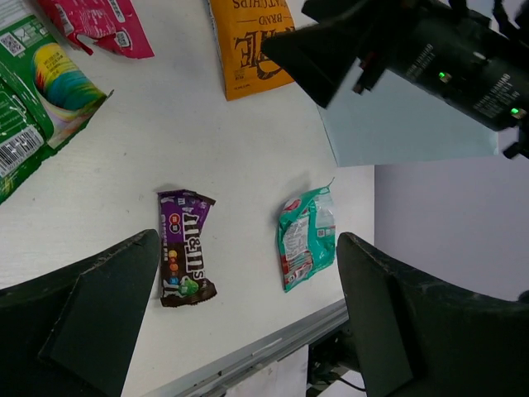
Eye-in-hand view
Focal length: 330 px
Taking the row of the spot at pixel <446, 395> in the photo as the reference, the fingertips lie above it.
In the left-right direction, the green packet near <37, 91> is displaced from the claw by 14.7 cm to the left.
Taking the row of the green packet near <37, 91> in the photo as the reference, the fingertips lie below it.
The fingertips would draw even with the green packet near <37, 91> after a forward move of 11.5 cm.
